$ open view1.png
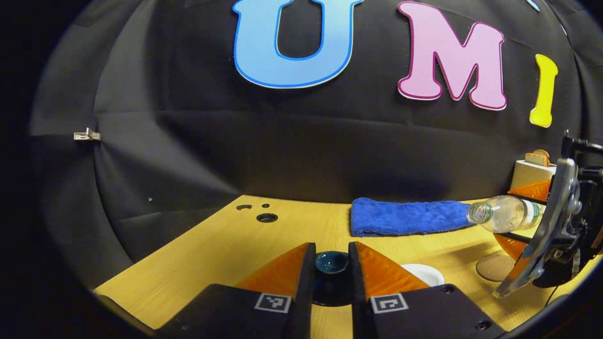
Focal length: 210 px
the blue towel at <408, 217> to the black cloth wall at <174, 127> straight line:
0.677 m
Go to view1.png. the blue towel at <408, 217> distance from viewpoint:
0.427 m
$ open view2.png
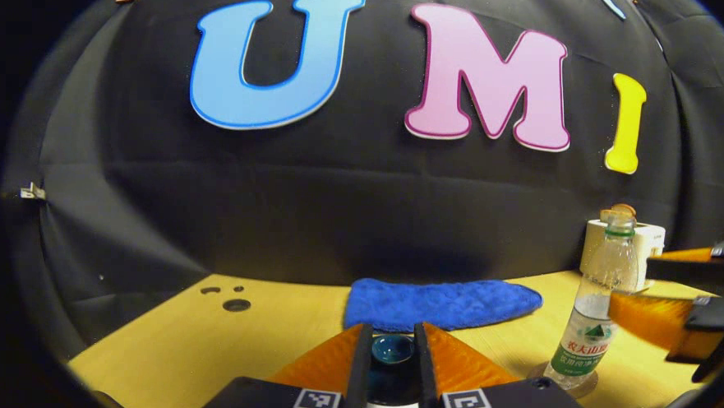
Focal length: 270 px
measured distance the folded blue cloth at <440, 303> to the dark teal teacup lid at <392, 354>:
0.330 m
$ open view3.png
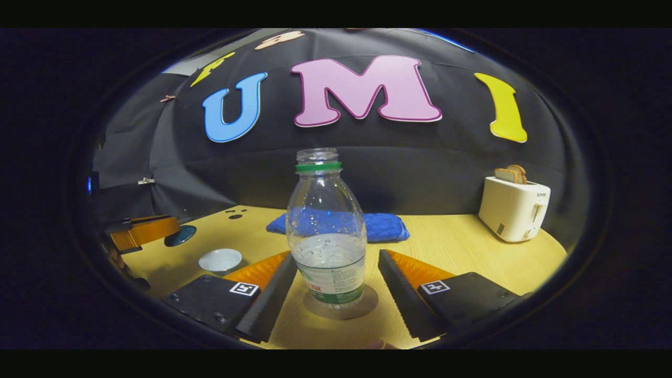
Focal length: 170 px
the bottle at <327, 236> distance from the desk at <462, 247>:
0.373 m
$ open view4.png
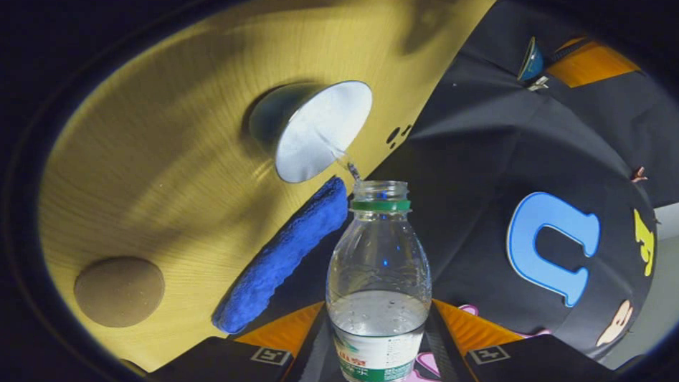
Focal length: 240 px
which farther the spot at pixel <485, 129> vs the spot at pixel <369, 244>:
The spot at pixel <485, 129>
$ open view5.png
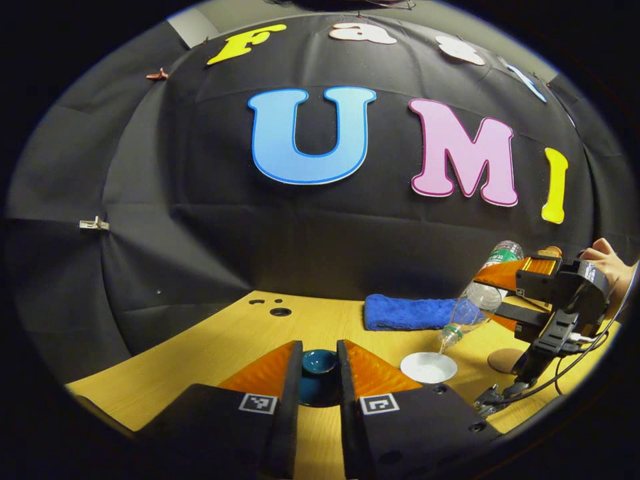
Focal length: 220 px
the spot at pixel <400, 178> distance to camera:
0.449 m
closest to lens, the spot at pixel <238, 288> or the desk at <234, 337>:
The desk at <234, 337>
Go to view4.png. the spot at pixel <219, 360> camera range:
0.057 m
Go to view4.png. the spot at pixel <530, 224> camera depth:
0.452 m
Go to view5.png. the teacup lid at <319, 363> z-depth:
0.114 m
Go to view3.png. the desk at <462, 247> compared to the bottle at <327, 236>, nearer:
The bottle
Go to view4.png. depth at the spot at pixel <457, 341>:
0.073 m
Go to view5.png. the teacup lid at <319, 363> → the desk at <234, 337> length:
0.316 m
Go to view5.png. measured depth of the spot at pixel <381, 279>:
0.534 m
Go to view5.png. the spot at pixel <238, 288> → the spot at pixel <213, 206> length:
0.299 m
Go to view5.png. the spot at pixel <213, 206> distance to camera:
0.507 m
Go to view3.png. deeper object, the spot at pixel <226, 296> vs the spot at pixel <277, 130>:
The spot at pixel <277, 130>
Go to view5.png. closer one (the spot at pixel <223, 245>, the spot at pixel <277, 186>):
The spot at pixel <277, 186>
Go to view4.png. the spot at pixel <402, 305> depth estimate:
0.099 m
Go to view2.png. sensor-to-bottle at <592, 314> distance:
0.139 m
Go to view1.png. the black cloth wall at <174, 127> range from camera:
0.489 m
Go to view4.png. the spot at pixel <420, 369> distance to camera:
0.332 m
